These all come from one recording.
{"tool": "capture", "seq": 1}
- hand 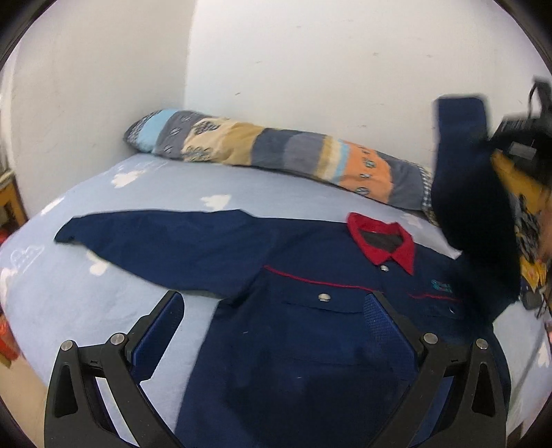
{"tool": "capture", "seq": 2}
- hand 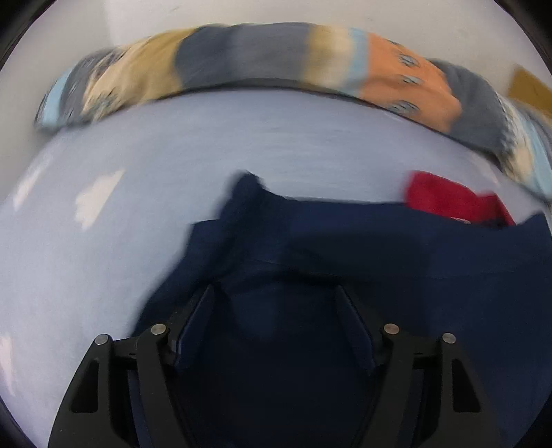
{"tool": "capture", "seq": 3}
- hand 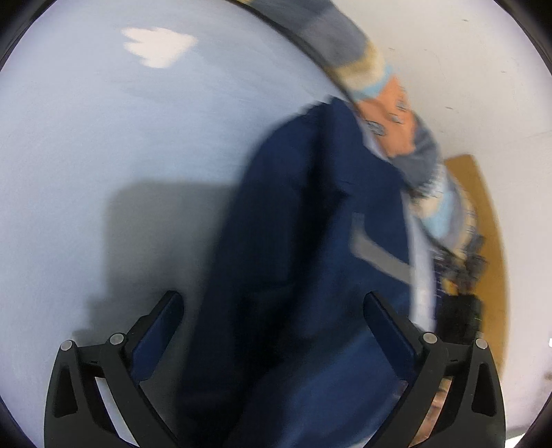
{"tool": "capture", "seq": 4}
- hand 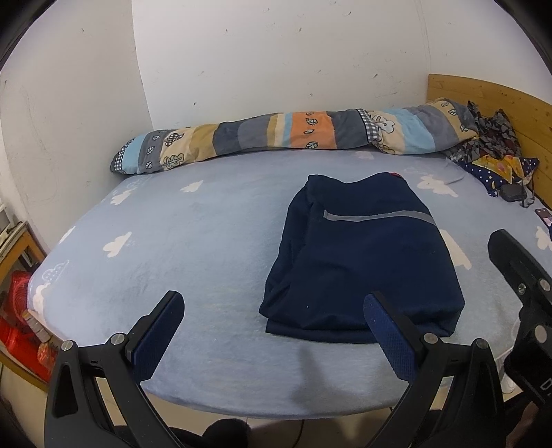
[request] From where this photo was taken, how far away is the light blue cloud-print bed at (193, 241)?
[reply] The depth is 406 mm.
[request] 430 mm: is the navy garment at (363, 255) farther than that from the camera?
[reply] No.
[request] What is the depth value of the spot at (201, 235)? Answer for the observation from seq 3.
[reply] Roughly 123 mm.
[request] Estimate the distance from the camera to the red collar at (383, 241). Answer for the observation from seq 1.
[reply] 448 mm or so.
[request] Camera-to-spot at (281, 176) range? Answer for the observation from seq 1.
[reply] The camera is 713 mm from the spot at (281, 176).
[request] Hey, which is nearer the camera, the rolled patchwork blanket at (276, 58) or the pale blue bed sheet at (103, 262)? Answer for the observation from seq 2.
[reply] The pale blue bed sheet, by the look of it.
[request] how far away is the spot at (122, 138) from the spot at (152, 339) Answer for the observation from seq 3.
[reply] roughly 114 mm
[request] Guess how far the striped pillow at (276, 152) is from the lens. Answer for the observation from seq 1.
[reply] It's 678 mm away.
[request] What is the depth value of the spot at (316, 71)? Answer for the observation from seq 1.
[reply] The depth is 923 mm.
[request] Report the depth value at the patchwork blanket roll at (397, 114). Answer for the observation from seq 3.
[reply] It's 389 mm away.
